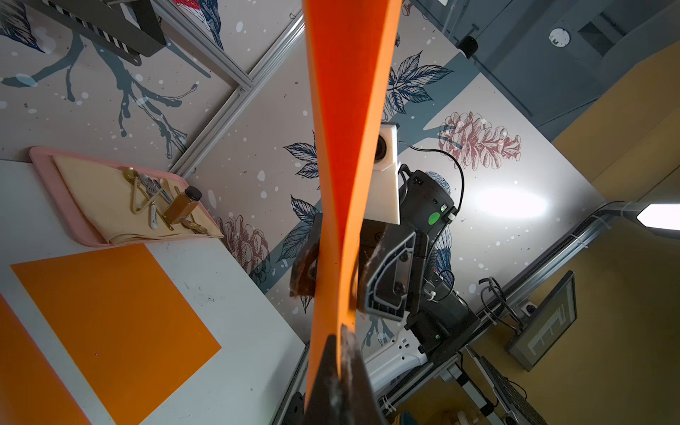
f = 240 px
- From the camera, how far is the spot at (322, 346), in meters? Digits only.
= 0.090
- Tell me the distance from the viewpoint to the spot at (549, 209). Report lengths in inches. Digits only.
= 27.6
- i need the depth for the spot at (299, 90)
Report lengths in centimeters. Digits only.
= 80.5
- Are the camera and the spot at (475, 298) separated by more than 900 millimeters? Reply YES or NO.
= NO
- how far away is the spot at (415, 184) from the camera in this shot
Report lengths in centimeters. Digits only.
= 28.0
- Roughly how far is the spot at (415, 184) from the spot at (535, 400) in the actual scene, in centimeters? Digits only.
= 94.6
